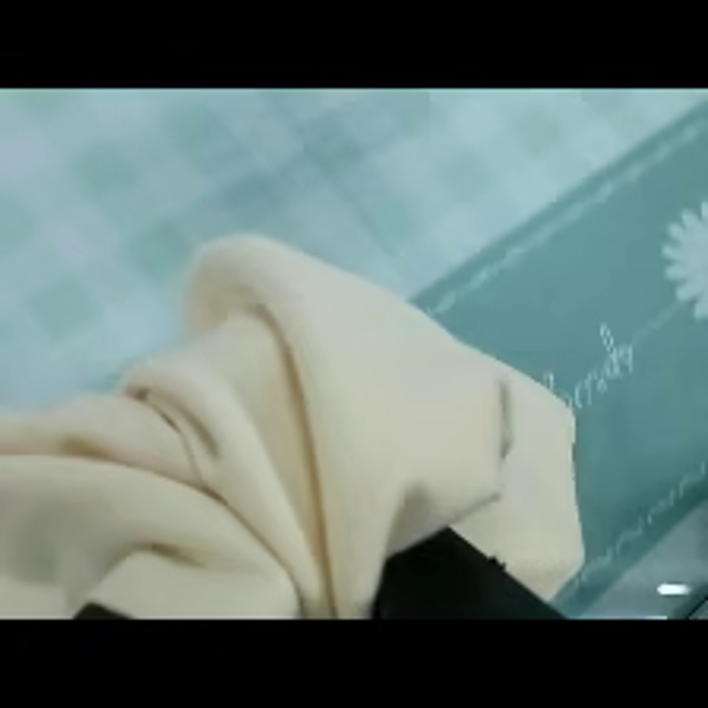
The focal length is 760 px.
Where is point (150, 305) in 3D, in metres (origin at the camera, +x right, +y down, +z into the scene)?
(-0.126, -0.043, 0.534)

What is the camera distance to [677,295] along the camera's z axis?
619mm

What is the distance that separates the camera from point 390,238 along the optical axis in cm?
58.2

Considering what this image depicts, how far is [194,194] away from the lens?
56.2 cm

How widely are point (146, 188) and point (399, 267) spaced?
19.6 cm

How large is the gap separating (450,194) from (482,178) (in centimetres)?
3.2

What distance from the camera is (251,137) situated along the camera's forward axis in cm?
58.4

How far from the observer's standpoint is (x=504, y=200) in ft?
1.996

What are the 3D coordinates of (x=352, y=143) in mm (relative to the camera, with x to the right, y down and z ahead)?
(18, -175, 597)

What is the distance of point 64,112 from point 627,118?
1.511 ft

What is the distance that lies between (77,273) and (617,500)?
0.427 meters

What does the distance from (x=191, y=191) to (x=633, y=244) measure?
359mm

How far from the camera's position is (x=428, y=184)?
1.965ft

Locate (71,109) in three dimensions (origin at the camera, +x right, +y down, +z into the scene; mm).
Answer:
(-193, -192, 565)

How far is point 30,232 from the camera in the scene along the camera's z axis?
53.3cm

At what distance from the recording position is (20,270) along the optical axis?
524 mm

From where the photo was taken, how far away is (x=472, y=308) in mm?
580

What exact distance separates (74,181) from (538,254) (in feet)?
1.175
